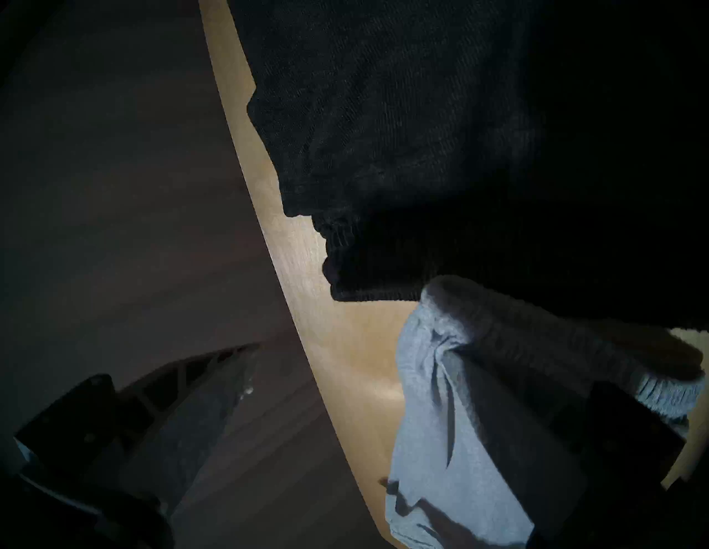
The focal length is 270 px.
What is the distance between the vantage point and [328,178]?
155 mm

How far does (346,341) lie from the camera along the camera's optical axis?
251mm

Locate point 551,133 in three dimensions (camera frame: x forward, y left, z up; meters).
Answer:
(0.060, -0.051, 0.036)

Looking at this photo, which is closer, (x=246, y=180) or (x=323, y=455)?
(x=246, y=180)

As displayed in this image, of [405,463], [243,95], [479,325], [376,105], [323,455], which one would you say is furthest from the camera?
[323,455]

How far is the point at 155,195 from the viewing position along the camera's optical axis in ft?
2.06

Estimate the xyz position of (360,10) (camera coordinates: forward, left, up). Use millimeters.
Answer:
(102, -4, 118)

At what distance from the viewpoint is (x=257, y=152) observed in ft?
0.79

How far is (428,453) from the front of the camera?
0.20m

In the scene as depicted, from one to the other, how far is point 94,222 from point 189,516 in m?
0.87

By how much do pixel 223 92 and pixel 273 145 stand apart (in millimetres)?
132

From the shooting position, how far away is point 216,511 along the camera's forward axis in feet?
2.27

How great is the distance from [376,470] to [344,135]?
0.38m

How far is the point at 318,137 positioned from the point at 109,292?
706mm

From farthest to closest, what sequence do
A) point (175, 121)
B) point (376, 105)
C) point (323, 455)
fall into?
point (323, 455) > point (175, 121) > point (376, 105)

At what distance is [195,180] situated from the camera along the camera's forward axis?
2.268 feet

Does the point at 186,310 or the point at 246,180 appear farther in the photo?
the point at 186,310

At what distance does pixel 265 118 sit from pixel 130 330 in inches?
27.32

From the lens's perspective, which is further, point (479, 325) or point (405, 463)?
point (405, 463)

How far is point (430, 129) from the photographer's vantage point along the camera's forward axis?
3.98 inches

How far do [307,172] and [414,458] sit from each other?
0.26 meters

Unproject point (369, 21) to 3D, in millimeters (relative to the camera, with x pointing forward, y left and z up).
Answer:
(101, -8, 110)

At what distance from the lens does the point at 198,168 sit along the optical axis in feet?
2.28
